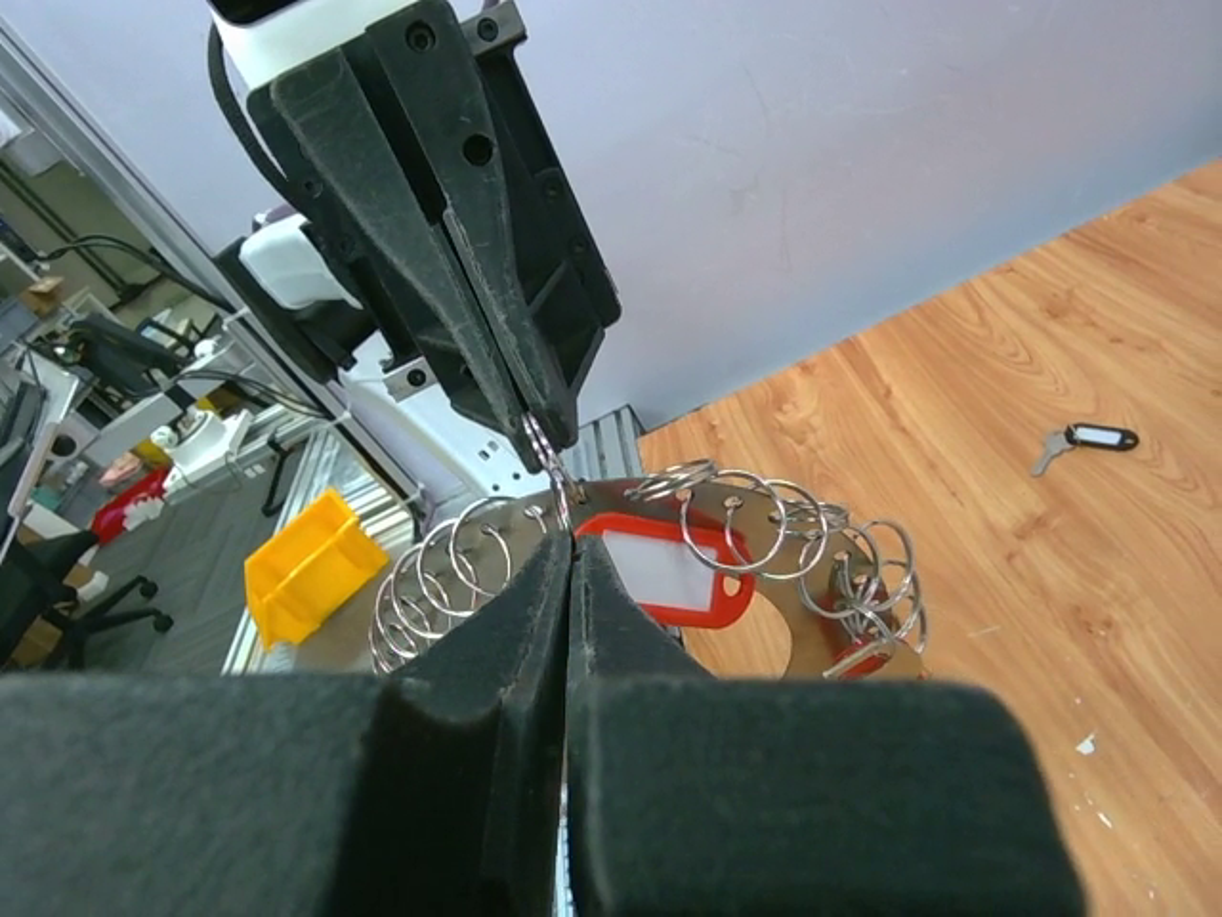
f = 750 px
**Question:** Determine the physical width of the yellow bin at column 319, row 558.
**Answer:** 16.5 cm

